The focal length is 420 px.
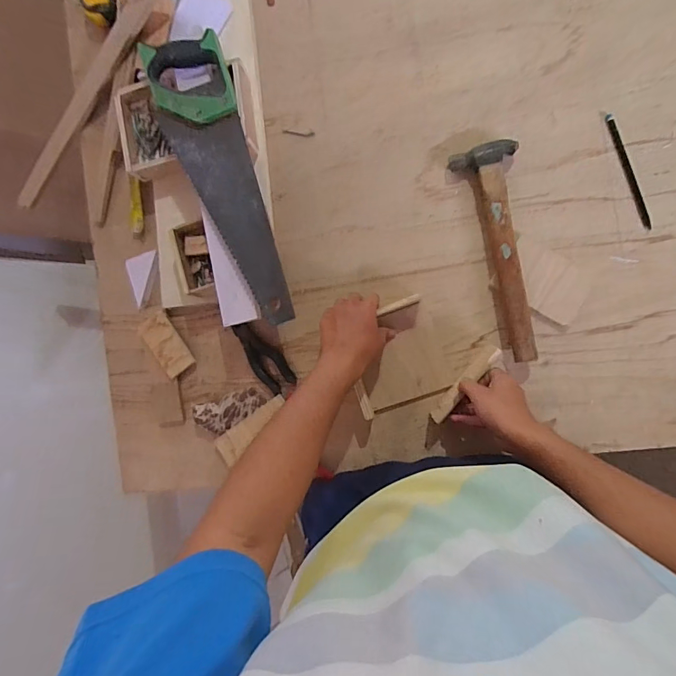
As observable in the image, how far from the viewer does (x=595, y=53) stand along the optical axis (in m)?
0.593

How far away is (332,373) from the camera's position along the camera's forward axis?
48.9cm

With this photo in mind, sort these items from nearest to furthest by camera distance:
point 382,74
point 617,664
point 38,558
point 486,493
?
point 617,664 < point 486,493 < point 382,74 < point 38,558

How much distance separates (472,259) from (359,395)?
0.840 feet

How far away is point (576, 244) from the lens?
23.30 inches

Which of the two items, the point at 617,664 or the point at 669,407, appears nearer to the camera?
the point at 617,664

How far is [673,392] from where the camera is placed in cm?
56.8

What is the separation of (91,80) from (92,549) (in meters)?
1.124

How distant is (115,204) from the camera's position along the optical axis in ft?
2.371

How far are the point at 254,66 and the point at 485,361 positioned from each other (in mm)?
577

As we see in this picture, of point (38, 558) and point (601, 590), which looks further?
point (38, 558)

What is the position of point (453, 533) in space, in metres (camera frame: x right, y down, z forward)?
(0.092, 0.156, 0.337)

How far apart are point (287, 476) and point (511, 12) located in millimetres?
707

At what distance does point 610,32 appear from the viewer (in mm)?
591

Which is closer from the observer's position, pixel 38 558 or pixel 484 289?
pixel 484 289

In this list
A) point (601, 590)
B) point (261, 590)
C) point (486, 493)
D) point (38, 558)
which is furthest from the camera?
point (38, 558)

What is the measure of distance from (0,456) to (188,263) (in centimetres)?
83.2

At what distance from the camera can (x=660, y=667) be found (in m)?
0.209

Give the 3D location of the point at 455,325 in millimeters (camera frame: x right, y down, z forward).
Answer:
(172, -19, 618)

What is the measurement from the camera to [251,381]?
66.2cm

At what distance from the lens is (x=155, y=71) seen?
0.602 meters

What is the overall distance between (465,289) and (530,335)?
110 mm

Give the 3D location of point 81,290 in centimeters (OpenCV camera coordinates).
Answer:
(-68.0, -12.6, 112.0)
